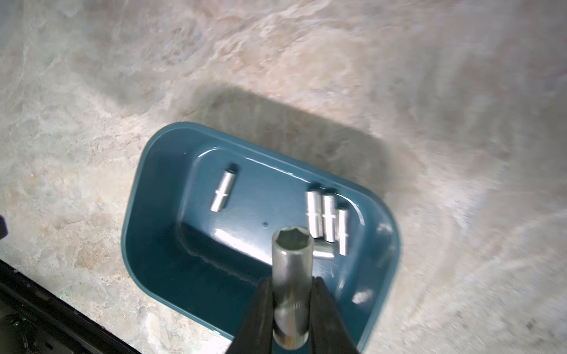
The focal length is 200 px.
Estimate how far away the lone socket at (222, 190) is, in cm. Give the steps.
Physical size ≈ 5.3 cm
Edges: (215, 212), (231, 169)
Apparent size = sqrt((231 - 215)^2 + (212 - 169)^2) = 46 px
Depth = focal length * physical size / apparent size = 200 * 5.3 / 46 = 23.0 cm
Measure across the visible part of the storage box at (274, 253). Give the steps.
Physical size ≈ 24.8 cm
Edges: (129, 200), (387, 295)
Apparent size = sqrt((387 - 129)^2 + (295 - 200)^2) = 275 px
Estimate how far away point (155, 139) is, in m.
0.18
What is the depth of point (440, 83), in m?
0.20
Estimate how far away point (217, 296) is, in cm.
20.5
